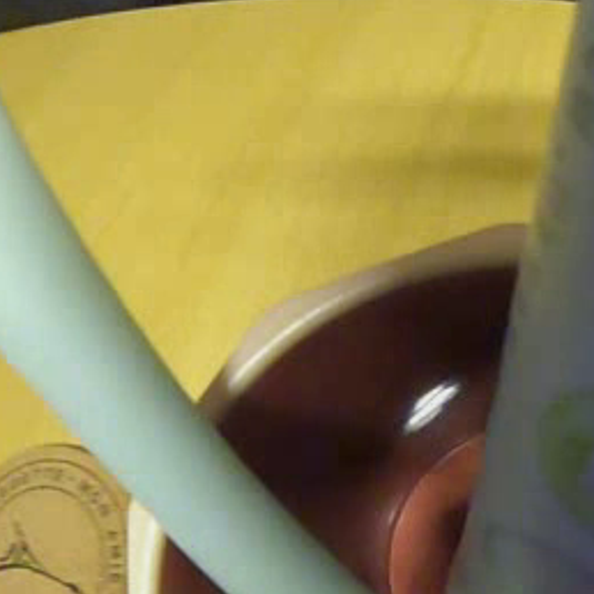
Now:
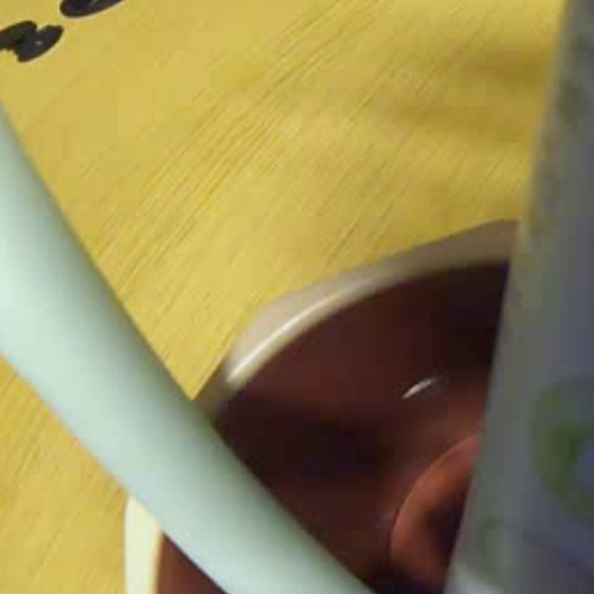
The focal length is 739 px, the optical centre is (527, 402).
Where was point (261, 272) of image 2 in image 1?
out of view
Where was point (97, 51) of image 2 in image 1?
out of view
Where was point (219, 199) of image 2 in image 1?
out of view
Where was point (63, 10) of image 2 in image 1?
out of view
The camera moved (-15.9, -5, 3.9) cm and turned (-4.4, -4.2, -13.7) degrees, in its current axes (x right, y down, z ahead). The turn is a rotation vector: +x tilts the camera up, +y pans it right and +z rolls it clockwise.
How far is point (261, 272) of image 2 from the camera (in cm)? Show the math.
Same point in image 1: out of view, so can't triangulate
Depth ≈ 21.9 cm
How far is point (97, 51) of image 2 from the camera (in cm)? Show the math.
Same point in image 1: out of view, so can't triangulate
Depth ≈ 26.5 cm
